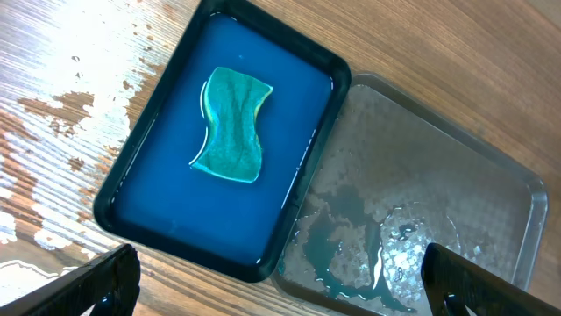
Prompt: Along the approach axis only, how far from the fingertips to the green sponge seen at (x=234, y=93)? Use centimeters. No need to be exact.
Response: 23 cm

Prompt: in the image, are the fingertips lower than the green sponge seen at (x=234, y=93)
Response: yes

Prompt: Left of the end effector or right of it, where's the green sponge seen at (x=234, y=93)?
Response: left

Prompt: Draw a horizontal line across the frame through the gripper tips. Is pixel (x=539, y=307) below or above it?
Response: below

